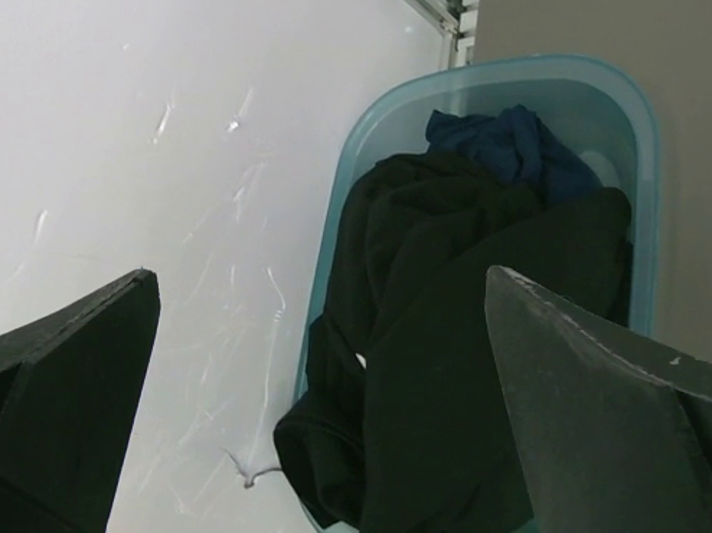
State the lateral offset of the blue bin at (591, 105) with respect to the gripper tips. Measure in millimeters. 182 mm to the right or so.
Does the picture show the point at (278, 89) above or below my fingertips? The point at (278, 89) appears above the fingertips in the picture.
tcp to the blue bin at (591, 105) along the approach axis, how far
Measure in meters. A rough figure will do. Around 0.21 m forward.
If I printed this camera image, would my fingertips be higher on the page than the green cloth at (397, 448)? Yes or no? Yes.
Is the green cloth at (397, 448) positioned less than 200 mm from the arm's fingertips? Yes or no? No.
